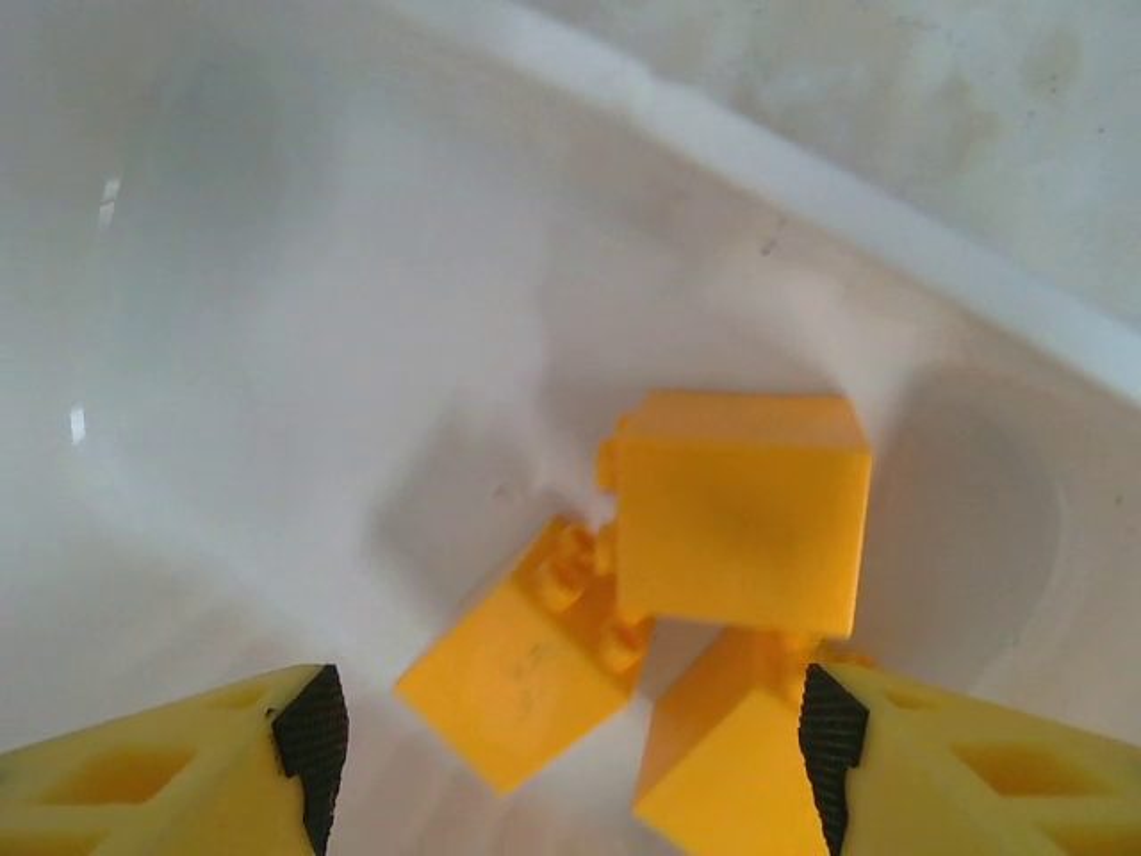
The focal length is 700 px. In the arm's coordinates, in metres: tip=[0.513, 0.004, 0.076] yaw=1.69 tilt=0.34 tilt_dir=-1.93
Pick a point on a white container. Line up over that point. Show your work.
White container: pixel (350, 263)
Going straight down, the gripper lands at: (623, 596)
Error right in the picture ≈ -0.067 m
Error up in the picture ≈ 0.053 m
Picture right, in the arm's axes = (cos(yaw), sin(yaw)) = (cos(1.69), sin(1.69)) = (-0.119, 0.993)
Picture up, in the arm's axes = (-sin(yaw), cos(yaw)) = (-0.993, -0.119)
Move = error right × picture right + error up × picture up = -0.067 × (-0.119, 0.993) + 0.053 × (-0.993, -0.119) = (-0.045, -0.073) m
New position = tip + move = (0.513, 0.004) + (-0.045, -0.073) = (0.468, -0.069) m
Length of the move = √((-0.045)² + (-0.073)²) = 0.086 m
Lined up before moving (within 0.02 m)? 0.086 ≥ 0.02, so no
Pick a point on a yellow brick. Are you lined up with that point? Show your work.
Yellow brick: pixel (742, 489)
Going straight down, the gripper lands at: (623, 596)
Error right in the picture ≈ 0.019 m
Error up in the picture ≈ 0.021 m
Picture right, in the arm's axes = (cos(yaw), sin(yaw)) = (cos(1.69), sin(1.69)) = (-0.119, 0.993)
Picture up, in the arm's axes = (-sin(yaw), cos(yaw)) = (-0.993, -0.119)
Move = error right × picture right + error up × picture up = 0.019 × (-0.119, 0.993) + 0.021 × (-0.993, -0.119) = (-0.023, 0.016) m
New position = tip + move = (0.513, 0.004) + (-0.023, 0.016) = (0.490, 0.020) m
Length of the move = √((-0.023)² + 0.016²) = 0.028 m
Lined up (within 0.02 m)? 0.028 ≥ 0.02, so no
